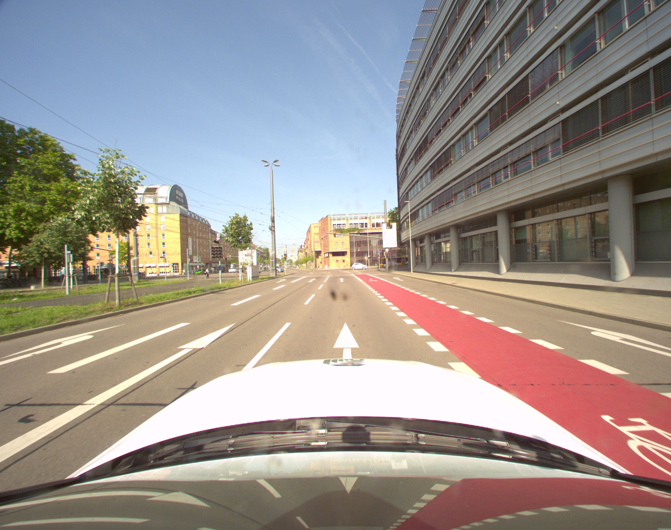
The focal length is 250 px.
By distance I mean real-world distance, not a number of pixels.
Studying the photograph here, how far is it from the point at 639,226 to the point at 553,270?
3447 millimetres

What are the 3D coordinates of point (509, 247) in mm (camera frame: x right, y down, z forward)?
(10291, -966, 15303)

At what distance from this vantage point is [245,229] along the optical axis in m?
21.1

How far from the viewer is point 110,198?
8.87 m

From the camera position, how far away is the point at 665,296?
26.4 ft

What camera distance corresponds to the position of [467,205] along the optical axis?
18088 millimetres

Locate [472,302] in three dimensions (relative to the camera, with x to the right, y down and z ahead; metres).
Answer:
(4.87, 1.43, 9.27)

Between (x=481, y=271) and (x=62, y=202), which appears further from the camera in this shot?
(x=62, y=202)

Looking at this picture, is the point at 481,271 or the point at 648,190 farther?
the point at 481,271

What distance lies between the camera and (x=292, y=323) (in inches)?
263

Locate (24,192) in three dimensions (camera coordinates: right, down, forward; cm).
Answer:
(-3602, -795, 2866)

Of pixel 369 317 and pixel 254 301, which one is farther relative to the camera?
pixel 254 301

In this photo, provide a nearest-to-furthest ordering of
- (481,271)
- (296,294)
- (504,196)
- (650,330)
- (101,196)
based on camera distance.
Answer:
(650,330), (101,196), (296,294), (504,196), (481,271)

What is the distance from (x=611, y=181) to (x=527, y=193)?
131 inches

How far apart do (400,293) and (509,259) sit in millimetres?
7854

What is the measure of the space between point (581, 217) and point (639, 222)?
224 cm

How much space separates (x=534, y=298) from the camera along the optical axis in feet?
30.3

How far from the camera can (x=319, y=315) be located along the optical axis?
7.48 m

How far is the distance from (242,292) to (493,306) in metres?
12.0

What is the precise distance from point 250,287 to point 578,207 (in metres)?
18.6

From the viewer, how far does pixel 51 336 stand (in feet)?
18.4

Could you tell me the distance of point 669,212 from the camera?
8816 millimetres

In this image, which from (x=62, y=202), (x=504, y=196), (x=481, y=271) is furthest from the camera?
(x=62, y=202)
